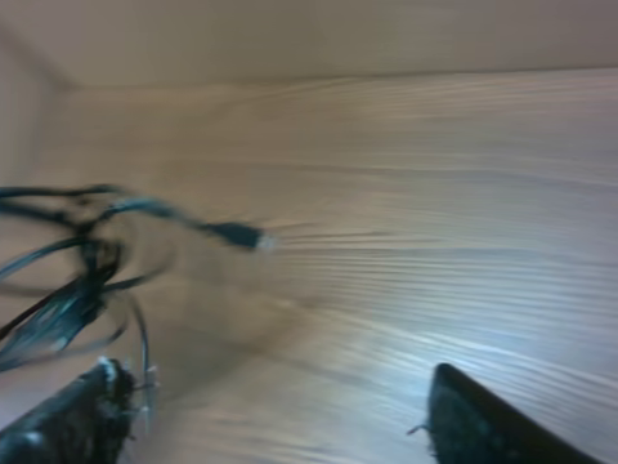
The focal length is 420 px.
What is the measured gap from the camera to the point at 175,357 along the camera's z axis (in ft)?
2.043

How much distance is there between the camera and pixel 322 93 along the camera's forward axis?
0.697m

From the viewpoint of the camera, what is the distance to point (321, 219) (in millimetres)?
617

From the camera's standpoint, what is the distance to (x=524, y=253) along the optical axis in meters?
0.509

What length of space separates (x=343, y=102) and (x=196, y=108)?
0.295 meters

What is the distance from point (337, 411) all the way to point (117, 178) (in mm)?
598

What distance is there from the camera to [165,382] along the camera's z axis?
0.615 meters

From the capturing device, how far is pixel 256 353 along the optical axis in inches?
22.88

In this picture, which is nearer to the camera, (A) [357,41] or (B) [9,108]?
(A) [357,41]

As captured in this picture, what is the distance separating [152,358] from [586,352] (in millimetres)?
570

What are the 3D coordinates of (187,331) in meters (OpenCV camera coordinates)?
(-0.187, 0.153, 0.631)

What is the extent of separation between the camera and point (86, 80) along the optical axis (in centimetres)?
92.8

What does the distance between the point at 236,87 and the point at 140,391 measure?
1.800 ft

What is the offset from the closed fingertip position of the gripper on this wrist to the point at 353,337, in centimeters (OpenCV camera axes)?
(6.2, 10.1, 44.9)

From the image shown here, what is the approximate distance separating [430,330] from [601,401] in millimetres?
176

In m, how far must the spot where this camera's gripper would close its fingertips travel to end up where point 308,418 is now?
0.477

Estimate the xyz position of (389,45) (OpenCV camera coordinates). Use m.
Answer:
(0.116, -0.269, 0.608)

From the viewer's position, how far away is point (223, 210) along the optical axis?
2.246 feet

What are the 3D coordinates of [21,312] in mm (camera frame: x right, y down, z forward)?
(-558, 156, 775)

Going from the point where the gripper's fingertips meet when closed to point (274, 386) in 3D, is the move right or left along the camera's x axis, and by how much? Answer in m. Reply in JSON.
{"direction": "left", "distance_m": 0.040}

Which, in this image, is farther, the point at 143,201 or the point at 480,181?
the point at 143,201

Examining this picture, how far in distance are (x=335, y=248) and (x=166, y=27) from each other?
0.470 m

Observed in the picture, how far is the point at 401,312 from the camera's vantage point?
53.3cm

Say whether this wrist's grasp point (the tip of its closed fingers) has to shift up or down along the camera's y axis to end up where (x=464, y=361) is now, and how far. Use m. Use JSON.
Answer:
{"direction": "down", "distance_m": 0.115}

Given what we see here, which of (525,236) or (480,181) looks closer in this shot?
(525,236)

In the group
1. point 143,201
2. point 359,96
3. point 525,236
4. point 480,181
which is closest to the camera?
point 525,236

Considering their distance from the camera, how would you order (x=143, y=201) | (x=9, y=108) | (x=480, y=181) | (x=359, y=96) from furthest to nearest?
(x=9, y=108) → (x=143, y=201) → (x=359, y=96) → (x=480, y=181)
